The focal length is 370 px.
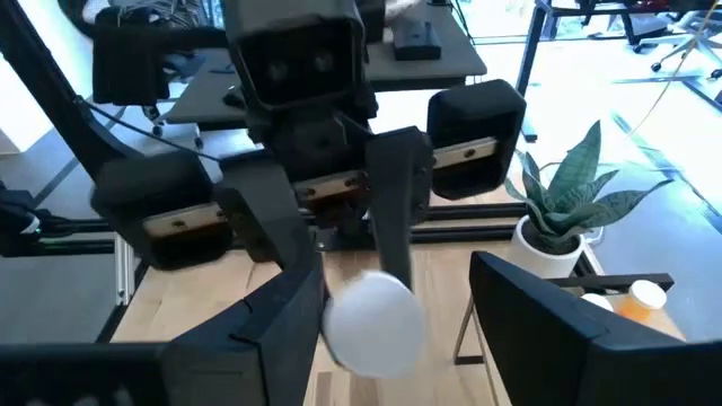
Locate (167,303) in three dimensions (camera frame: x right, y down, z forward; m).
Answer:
(-0.318, 0.159, 0.579)

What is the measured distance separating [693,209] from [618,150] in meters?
0.543

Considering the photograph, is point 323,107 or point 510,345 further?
point 323,107

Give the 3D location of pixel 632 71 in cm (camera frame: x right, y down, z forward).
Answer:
(222.9, -111.9, 304.1)

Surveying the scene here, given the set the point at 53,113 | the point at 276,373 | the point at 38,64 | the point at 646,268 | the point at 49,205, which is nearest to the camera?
the point at 276,373

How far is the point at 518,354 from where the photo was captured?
0.260 feet

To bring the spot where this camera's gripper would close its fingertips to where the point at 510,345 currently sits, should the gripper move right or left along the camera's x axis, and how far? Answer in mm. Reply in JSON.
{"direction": "right", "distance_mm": 22}

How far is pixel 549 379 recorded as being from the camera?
0.226 ft

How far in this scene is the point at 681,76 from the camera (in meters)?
2.902

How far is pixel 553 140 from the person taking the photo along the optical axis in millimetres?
2401

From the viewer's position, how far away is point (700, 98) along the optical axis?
2.670 meters

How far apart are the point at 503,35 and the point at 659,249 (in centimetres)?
232.2

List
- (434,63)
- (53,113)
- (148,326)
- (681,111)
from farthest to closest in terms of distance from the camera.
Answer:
(681,111) > (434,63) > (148,326) > (53,113)

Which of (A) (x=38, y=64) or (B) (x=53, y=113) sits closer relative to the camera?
(A) (x=38, y=64)

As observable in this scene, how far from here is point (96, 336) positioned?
1.793 ft

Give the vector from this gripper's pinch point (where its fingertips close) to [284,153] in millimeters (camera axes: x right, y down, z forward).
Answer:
(-46, -40, 48)

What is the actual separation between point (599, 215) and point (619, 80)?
318.8cm

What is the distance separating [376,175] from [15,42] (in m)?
0.497

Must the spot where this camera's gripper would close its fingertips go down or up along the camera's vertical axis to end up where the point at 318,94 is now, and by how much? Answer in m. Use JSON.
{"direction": "up", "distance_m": 0.066}

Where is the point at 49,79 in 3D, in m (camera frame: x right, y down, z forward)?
(-0.380, -0.149, 0.432)

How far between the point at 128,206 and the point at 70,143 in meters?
0.467

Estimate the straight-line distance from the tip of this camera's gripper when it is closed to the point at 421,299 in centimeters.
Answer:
47.9

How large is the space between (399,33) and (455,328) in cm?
71.5

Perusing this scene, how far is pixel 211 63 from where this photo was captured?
1118mm

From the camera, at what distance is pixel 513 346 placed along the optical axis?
8.1 centimetres

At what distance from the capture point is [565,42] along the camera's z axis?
11.540ft

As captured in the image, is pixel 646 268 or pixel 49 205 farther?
pixel 49 205
